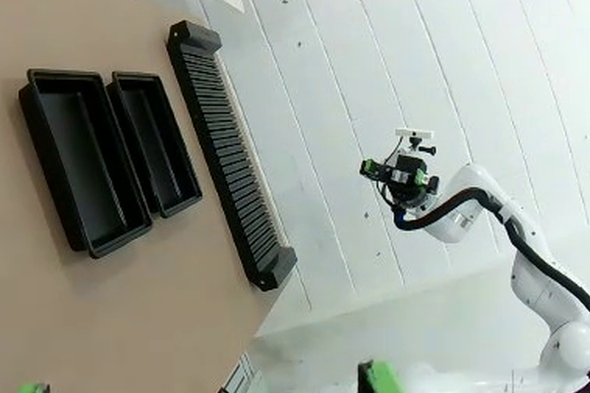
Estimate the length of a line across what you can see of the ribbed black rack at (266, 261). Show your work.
Actual size ≈ 47.2 cm
Edges: (185, 22), (277, 285)
Apparent size = √((277 − 185)² + (285 − 22)²) = 279 px
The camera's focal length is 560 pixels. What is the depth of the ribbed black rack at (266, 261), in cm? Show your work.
Distance from the camera = focal length × actual size ÷ apparent size = 560 × 47.2 ÷ 279 = 94.7 cm
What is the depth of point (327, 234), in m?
2.109
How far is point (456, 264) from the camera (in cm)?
197.3
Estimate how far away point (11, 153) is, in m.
0.481
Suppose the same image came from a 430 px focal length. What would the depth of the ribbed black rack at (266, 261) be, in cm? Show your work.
Distance from the camera = focal length × actual size ÷ apparent size = 430 × 47.2 ÷ 279 = 72.7 cm
